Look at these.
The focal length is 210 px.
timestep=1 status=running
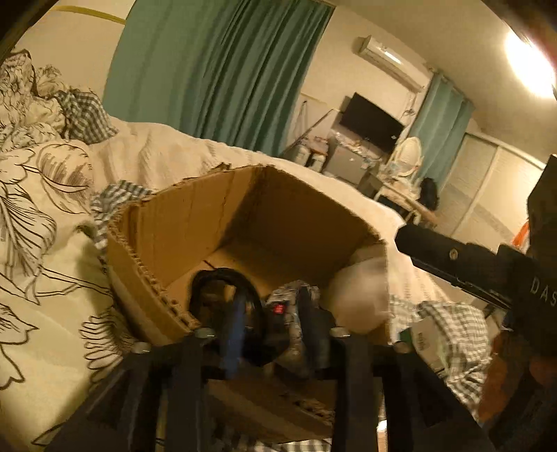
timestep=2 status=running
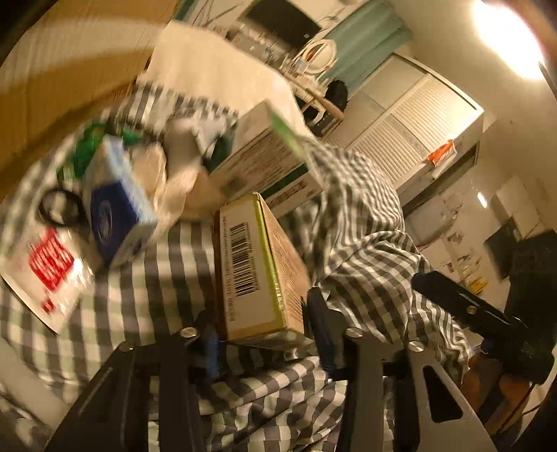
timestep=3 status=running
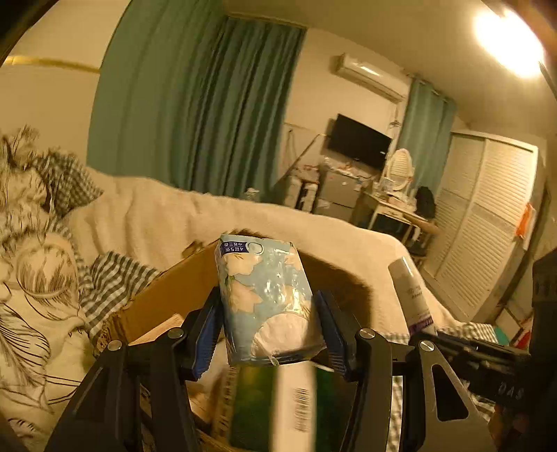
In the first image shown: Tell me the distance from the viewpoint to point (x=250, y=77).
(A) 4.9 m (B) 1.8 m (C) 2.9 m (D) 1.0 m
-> B
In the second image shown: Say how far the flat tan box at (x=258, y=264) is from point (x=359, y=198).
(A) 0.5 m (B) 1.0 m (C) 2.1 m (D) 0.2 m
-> D
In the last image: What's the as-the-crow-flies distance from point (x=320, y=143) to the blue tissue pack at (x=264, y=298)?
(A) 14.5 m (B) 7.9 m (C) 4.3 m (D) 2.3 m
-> D
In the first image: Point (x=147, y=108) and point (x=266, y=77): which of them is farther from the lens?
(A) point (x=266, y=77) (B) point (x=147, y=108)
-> A
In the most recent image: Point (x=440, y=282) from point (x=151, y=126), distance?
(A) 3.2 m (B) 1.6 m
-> A
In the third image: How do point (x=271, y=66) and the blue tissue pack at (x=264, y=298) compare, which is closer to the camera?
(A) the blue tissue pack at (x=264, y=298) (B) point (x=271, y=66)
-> A
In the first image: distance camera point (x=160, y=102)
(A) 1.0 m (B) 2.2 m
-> A
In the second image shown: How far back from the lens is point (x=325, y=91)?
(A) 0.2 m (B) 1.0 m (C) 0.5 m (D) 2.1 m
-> D
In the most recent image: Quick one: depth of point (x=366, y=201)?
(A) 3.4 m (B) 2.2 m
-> B
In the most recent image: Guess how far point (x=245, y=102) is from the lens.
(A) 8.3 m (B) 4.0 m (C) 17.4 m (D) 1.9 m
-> D
